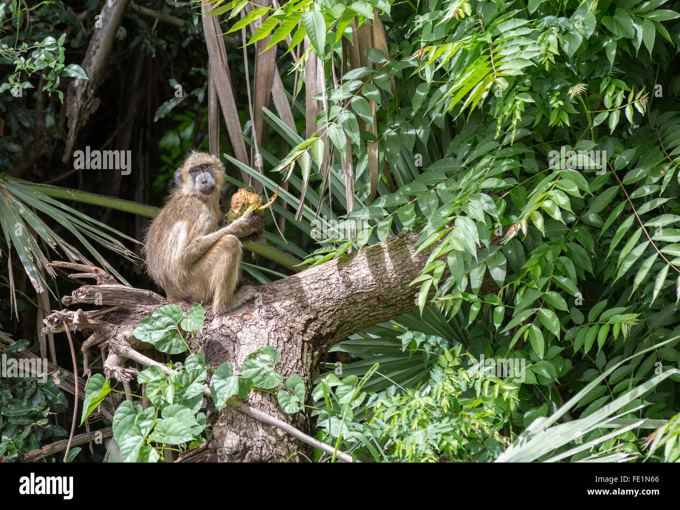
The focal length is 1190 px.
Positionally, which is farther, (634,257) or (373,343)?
(373,343)

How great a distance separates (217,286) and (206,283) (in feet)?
0.95

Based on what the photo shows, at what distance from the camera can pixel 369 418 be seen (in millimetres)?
6910

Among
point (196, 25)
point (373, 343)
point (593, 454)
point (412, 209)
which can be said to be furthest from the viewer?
point (196, 25)

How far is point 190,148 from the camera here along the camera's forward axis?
509 inches

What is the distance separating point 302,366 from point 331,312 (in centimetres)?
58

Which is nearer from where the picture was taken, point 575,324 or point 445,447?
point 445,447

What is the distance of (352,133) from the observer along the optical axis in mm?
5742

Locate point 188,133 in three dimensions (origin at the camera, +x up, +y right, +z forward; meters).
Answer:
(1.40, -1.75, 13.70)

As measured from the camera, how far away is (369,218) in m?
6.34

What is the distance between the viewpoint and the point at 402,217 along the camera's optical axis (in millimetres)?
6145

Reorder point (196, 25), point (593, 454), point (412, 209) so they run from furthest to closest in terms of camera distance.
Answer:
point (196, 25) → point (412, 209) → point (593, 454)

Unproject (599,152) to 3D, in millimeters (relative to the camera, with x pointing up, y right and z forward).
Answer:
(513, 1302, 5966)

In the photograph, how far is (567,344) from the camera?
738cm

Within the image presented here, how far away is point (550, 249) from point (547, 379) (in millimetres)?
651

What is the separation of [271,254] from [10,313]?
2345 millimetres

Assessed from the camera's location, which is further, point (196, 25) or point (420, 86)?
point (196, 25)

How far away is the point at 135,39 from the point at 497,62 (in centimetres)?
694

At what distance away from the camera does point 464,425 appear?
5184mm

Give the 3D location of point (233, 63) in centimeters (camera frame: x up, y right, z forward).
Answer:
(184, -102, 1137)

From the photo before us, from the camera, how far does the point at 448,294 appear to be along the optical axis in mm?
6399

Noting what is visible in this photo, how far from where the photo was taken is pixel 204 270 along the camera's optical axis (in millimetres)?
7214

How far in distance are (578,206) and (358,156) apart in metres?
1.23
